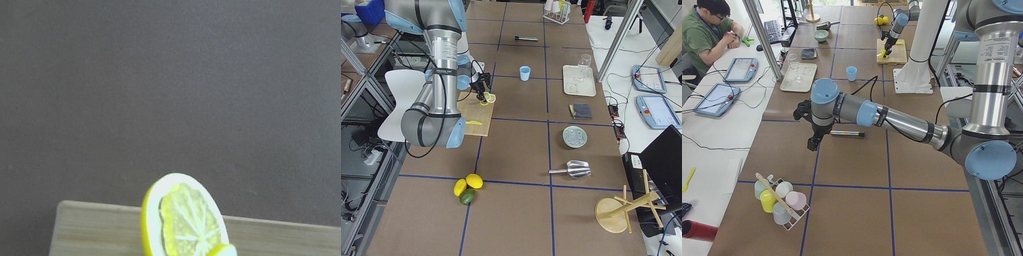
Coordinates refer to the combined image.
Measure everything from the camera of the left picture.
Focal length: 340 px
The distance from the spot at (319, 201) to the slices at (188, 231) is 9.2 cm.
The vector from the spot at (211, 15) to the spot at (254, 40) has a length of 3.3 cm.
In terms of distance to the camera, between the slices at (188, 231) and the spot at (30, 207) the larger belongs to the spot at (30, 207).
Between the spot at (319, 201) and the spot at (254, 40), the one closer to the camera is the spot at (319, 201).
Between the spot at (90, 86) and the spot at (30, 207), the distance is 8.1 cm.
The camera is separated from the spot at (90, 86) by 21.4 cm.
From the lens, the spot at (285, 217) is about 19.6 cm away.
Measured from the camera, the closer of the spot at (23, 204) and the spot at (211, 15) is the spot at (23, 204).
